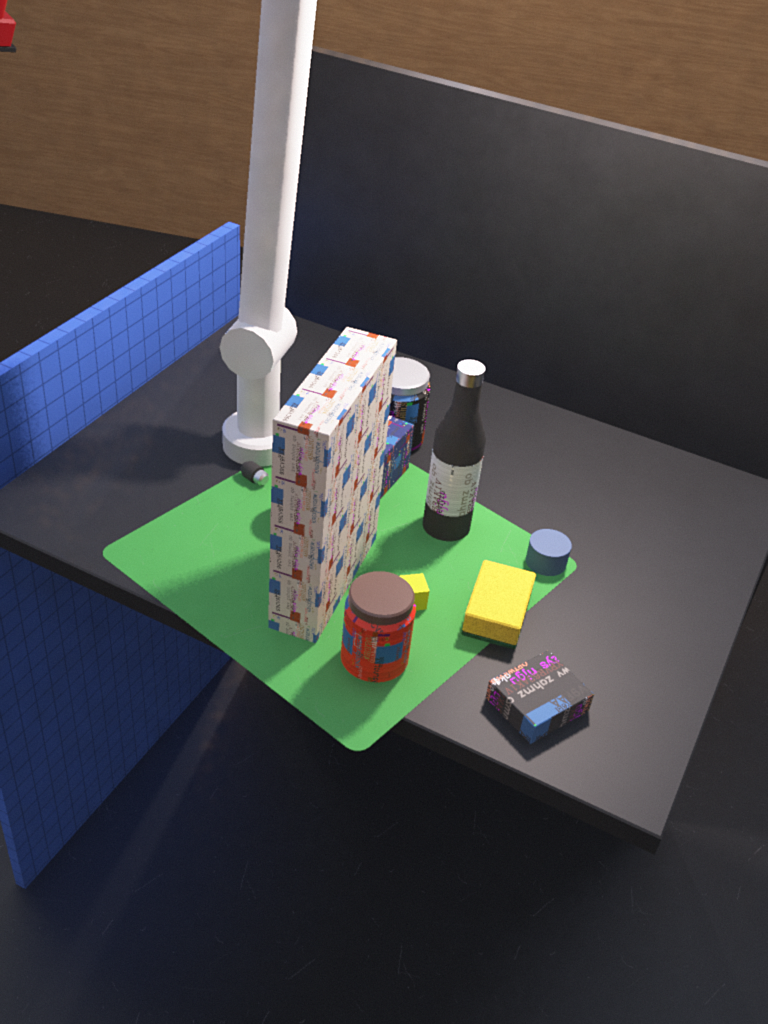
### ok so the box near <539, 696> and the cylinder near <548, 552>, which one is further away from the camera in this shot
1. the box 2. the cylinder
2

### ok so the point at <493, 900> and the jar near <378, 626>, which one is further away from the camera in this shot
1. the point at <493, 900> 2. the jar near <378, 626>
1

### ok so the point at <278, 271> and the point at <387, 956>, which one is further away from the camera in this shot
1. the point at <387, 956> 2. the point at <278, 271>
1

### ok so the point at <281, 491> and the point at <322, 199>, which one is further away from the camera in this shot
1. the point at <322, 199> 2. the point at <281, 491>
1

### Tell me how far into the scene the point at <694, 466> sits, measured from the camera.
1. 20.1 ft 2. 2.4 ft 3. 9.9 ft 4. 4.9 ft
4

